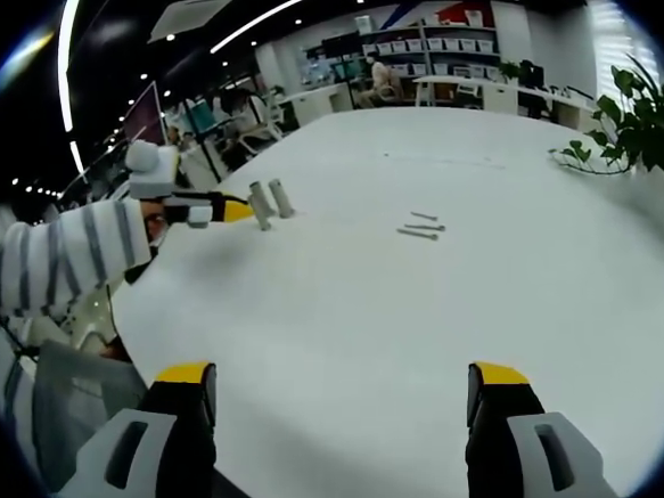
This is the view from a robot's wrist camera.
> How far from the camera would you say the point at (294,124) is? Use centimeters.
about 327.8 centimeters
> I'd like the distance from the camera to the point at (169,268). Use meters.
about 0.389 meters
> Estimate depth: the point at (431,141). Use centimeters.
about 51.2 centimeters
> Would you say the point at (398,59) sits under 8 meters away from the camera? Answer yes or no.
yes
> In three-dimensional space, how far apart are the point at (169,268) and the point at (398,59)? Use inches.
about 204.1 inches
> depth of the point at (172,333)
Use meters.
about 0.263 meters
